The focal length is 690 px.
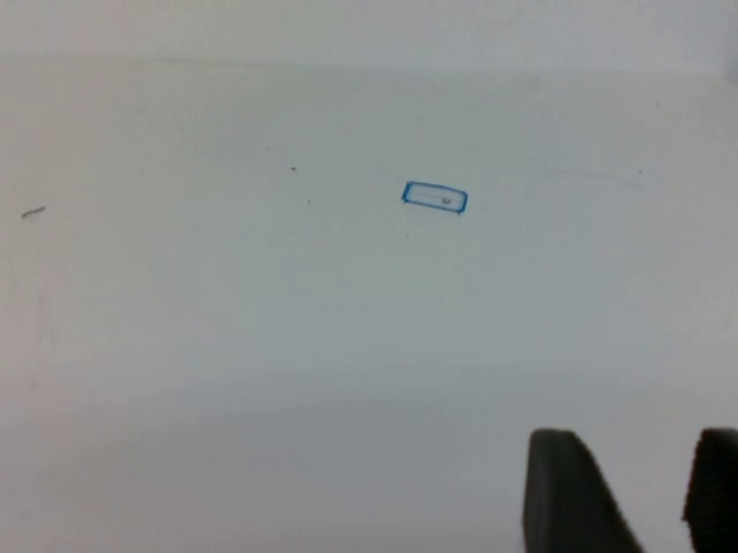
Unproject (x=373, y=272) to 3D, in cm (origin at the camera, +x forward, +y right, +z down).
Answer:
(35.5, 0.7, -0.6)

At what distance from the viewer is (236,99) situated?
0.47 m

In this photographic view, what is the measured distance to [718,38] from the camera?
0.52 metres

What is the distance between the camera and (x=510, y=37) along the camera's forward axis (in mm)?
512

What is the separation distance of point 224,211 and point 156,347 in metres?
0.10

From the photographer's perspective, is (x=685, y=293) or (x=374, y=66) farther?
(x=374, y=66)

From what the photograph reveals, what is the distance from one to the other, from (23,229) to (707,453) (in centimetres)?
33.8

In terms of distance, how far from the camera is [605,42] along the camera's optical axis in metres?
0.52

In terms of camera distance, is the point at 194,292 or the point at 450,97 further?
the point at 450,97

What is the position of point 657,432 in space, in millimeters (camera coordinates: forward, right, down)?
(293, 124, 62)

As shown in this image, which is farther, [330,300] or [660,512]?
[330,300]

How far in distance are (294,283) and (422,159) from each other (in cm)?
13.8

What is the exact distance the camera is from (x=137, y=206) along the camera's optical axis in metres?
0.38

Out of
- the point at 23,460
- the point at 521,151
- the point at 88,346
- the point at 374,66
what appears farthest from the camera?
the point at 374,66

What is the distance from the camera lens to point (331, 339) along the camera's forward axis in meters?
0.32

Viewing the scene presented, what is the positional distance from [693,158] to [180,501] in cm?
38.1

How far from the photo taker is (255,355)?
1.015ft

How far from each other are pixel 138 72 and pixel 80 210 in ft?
0.52

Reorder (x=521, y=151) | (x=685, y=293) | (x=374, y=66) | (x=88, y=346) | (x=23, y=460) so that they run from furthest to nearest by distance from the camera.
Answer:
(x=374, y=66)
(x=521, y=151)
(x=685, y=293)
(x=88, y=346)
(x=23, y=460)

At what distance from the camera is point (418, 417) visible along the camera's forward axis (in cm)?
29.1

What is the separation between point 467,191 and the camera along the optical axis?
16.23 inches

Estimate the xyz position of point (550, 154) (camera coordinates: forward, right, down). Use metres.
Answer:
(0.446, 0.122, -0.083)
